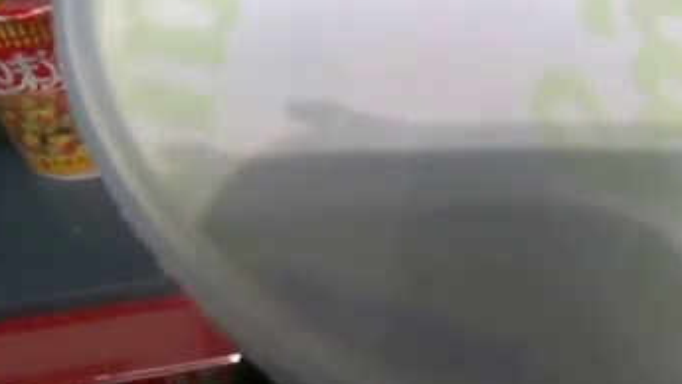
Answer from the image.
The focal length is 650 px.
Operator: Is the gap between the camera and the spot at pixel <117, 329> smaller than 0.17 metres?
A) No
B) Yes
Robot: A
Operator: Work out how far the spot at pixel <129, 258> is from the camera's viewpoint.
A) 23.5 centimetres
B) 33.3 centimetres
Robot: B
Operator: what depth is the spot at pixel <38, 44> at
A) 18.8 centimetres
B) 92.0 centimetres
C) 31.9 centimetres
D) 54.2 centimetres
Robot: C
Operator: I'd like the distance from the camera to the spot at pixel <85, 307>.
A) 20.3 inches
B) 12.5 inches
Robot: B
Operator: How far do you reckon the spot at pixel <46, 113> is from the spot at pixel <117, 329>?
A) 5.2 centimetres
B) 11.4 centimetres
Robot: B
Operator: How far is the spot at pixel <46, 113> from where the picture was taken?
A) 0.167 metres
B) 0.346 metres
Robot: B
